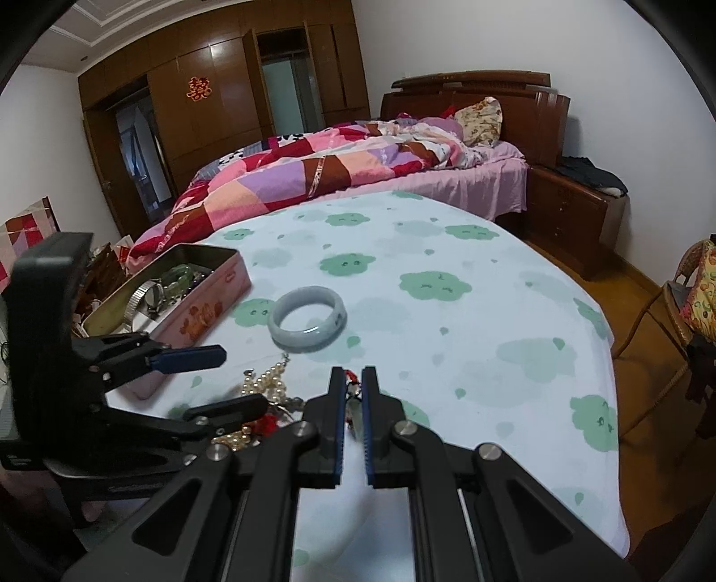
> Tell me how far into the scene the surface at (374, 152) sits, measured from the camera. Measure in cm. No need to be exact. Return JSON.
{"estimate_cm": 108}
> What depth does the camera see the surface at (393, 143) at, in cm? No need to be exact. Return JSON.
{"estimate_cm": 117}
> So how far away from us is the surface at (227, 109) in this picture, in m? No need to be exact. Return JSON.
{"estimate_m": 2.33}
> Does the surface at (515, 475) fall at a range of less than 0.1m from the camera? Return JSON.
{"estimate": true}
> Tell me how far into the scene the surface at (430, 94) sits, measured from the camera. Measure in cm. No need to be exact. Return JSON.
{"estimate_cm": 171}
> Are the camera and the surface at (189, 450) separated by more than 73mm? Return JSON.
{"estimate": true}
